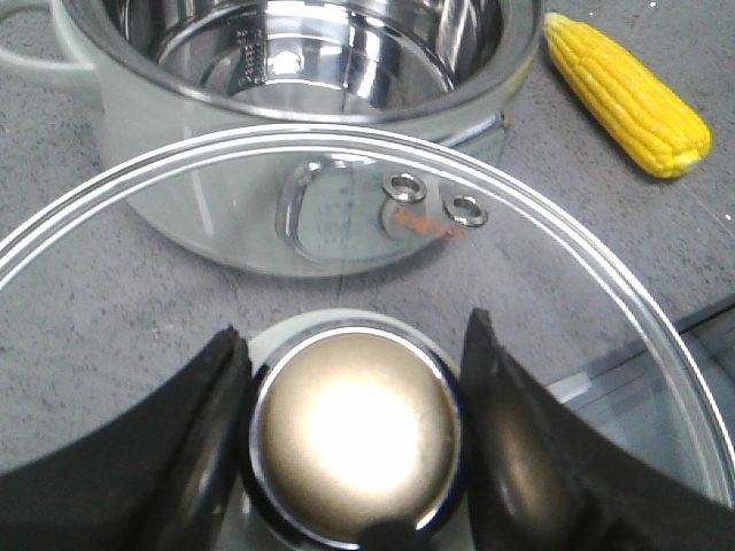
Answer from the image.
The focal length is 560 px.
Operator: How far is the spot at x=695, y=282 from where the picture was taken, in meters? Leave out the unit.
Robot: 0.373
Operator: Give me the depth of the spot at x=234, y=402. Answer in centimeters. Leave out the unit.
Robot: 9.9
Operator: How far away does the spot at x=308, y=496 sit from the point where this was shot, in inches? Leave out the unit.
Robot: 3.7
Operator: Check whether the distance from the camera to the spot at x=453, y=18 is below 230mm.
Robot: no
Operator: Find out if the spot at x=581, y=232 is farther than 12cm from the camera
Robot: yes
